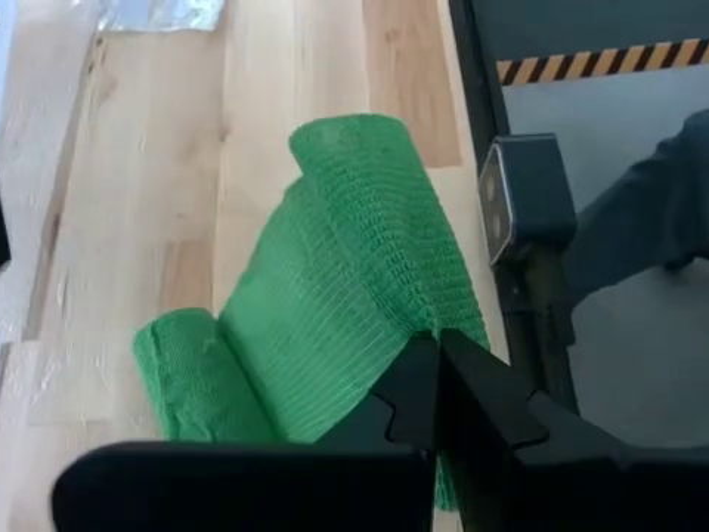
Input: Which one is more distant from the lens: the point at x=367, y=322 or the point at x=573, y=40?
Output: The point at x=573, y=40.
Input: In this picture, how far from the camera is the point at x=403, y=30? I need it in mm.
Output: 298 mm.
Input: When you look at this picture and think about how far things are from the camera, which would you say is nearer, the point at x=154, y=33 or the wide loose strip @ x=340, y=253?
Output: The wide loose strip @ x=340, y=253.
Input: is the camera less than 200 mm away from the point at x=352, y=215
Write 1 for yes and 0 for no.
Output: 1
